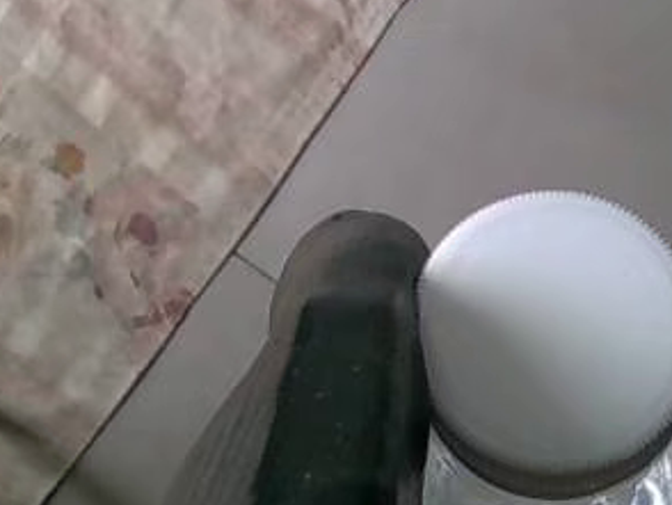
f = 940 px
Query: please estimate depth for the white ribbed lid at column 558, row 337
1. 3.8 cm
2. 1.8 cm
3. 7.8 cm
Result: 3.
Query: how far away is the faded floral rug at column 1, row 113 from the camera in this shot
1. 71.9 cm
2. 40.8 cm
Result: 1.
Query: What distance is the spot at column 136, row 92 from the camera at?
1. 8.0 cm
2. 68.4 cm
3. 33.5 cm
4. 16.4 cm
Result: 2.
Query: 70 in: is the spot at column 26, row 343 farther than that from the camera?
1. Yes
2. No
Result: 2.
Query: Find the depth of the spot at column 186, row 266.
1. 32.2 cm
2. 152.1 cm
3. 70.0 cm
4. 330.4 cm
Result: 3.
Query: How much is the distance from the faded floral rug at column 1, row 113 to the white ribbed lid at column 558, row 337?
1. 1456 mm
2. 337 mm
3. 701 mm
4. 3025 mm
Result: 3.
